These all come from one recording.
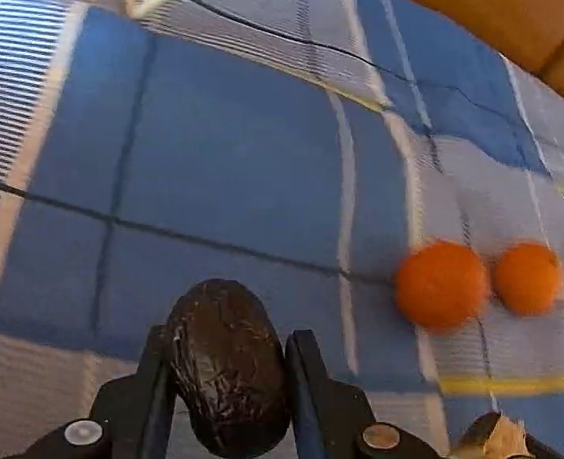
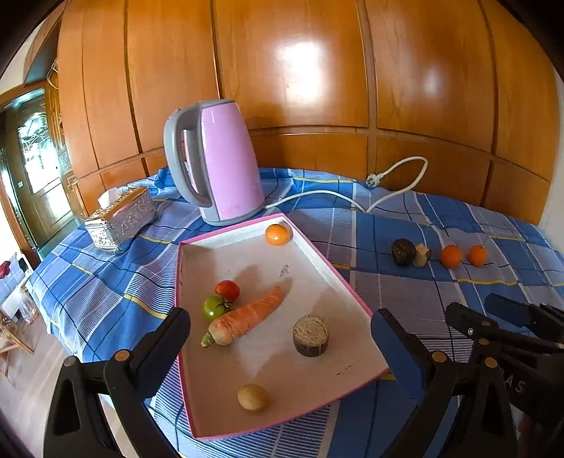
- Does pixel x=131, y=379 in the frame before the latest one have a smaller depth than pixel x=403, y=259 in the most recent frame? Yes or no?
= yes
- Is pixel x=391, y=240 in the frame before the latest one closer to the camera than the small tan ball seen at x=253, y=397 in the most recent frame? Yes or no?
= no
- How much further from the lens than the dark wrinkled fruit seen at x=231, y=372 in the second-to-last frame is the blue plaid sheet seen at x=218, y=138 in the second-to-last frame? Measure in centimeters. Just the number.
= 9.9
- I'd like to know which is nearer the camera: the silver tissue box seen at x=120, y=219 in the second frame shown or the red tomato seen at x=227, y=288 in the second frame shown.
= red tomato
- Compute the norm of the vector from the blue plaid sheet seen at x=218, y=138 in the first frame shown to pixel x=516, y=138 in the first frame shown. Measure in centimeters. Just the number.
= 24.5
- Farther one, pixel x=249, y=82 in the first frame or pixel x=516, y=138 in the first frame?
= pixel x=516, y=138 in the first frame
